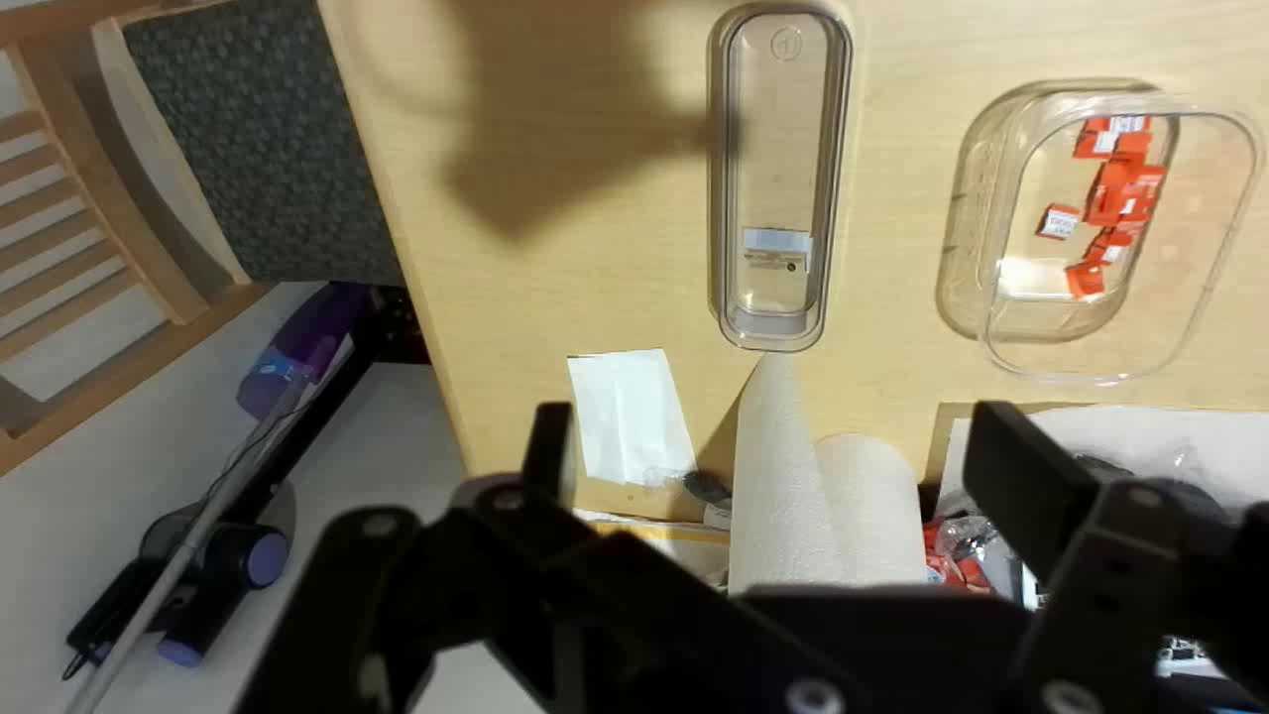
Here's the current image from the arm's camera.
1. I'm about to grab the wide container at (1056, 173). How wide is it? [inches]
Probably around 8 in.
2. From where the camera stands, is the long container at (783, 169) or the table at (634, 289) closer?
The long container is the nearer one.
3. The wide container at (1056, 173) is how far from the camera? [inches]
20 in or so.
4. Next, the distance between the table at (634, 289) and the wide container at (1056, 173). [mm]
roughly 327 mm
